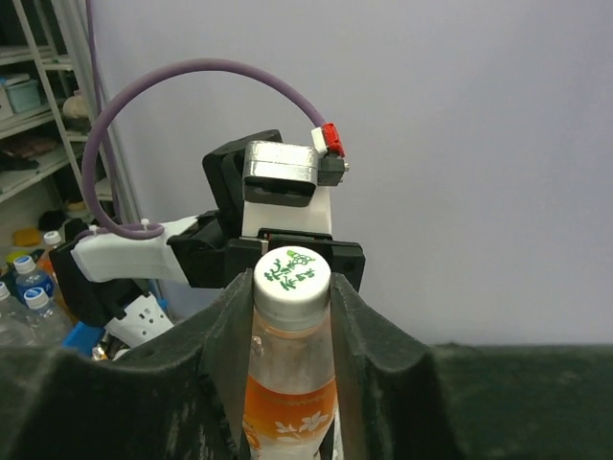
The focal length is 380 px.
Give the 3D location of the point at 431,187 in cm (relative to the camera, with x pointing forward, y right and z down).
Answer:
(63.8, 20.8, -7.7)

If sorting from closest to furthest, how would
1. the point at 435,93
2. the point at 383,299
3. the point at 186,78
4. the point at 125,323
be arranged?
the point at 125,323 → the point at 435,93 → the point at 186,78 → the point at 383,299

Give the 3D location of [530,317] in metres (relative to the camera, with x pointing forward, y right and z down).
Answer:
(0.749, 0.444, 0.171)

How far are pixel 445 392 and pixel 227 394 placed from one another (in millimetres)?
78

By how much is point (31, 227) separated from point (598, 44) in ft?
8.613

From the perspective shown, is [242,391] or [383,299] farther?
[383,299]

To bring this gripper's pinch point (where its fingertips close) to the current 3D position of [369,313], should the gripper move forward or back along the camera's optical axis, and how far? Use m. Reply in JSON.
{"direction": "back", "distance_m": 0.050}

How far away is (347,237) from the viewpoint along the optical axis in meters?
0.712

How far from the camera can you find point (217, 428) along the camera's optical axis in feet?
0.295

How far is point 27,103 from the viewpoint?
190.7 centimetres

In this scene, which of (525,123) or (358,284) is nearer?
(358,284)

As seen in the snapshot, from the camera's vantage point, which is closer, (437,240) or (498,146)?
(498,146)

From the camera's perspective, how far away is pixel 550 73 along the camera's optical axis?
0.527 m

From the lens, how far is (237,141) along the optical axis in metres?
0.318

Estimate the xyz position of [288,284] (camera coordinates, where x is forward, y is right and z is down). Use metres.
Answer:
(0.132, -0.007, 0.018)

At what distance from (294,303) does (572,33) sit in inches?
23.42

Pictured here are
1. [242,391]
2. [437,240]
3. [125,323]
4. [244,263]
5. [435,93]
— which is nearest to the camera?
[242,391]

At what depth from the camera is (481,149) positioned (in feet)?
1.951

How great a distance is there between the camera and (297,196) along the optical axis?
0.732ft

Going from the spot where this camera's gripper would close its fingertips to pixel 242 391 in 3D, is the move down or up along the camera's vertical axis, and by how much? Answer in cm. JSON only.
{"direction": "down", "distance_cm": 3.2}

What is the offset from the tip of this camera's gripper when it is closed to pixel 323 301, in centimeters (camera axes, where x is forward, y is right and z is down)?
(-1.7, 1.1, 0.5)

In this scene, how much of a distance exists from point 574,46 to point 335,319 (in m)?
0.597

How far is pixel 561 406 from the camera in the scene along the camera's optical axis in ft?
0.098

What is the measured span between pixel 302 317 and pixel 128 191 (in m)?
0.676

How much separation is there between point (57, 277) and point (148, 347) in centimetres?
49.0

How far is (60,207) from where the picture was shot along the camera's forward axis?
239.7 cm

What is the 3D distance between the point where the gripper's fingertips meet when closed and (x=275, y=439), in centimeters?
7.1
